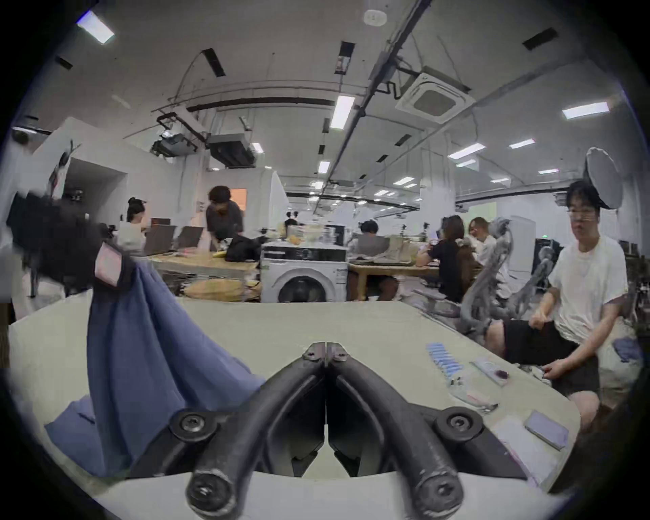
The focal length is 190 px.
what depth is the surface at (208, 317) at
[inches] 26.6 inches
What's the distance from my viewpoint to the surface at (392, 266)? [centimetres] 133.6 centimetres
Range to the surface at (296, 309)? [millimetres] 888 millimetres
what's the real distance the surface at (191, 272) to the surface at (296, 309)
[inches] 27.0 inches
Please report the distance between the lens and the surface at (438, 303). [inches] 42.9 inches
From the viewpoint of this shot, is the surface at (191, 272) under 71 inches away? yep
